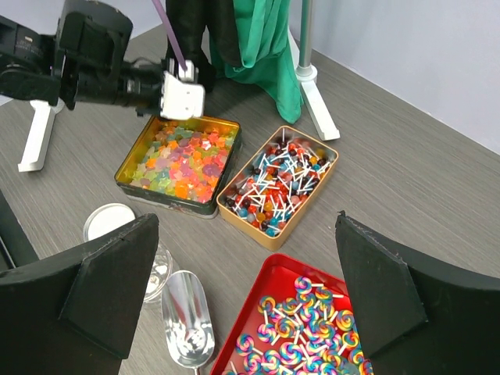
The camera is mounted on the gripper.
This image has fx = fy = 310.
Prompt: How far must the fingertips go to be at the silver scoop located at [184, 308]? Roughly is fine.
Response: 28 cm

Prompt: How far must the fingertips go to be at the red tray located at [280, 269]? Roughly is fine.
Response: 32 cm

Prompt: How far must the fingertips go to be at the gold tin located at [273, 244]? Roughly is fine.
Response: 31 cm

